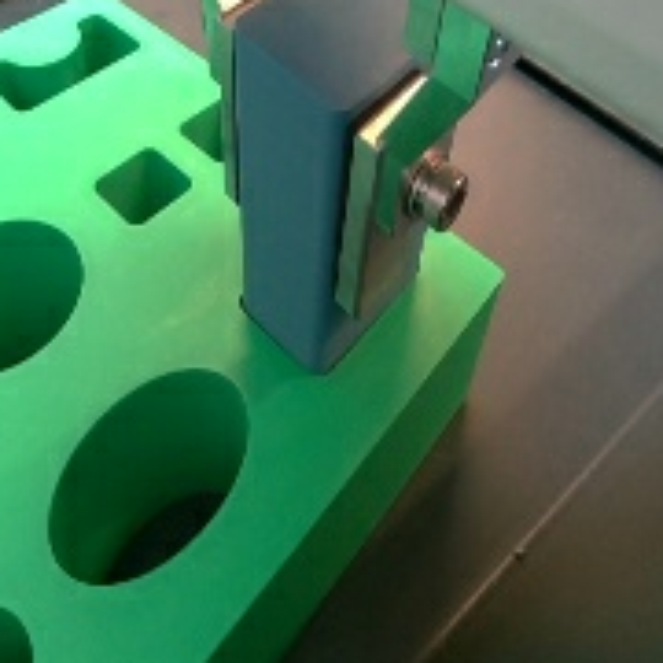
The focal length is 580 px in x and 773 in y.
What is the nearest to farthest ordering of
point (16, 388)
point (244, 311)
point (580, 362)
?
point (16, 388) → point (244, 311) → point (580, 362)

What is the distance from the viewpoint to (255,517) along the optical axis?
138mm

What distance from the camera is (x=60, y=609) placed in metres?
0.122

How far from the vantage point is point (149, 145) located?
8.39 inches

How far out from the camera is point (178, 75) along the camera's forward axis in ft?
0.793

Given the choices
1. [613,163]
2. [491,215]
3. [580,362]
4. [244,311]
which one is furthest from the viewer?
[613,163]

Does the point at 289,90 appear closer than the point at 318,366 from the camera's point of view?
Yes

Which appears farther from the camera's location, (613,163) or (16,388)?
(613,163)

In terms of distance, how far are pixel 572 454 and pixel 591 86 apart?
16.7cm

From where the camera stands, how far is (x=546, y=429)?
0.732ft

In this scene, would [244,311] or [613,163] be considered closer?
[244,311]

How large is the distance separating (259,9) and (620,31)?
78 millimetres

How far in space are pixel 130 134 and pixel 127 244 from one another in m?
0.049

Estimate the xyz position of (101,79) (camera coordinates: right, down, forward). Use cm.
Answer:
(-9.7, -8.0, 23.6)

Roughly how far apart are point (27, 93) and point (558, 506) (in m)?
0.251

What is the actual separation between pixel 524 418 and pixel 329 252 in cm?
12.3

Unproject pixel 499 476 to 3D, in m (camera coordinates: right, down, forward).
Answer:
(0.059, 0.039, 0.210)

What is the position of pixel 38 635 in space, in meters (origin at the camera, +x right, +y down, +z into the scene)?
(-0.063, 0.050, 0.118)

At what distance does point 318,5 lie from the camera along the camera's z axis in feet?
0.415

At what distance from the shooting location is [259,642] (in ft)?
0.470

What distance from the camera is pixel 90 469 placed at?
0.151 m

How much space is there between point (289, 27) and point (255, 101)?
13mm

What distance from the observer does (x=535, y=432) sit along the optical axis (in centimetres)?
22.2
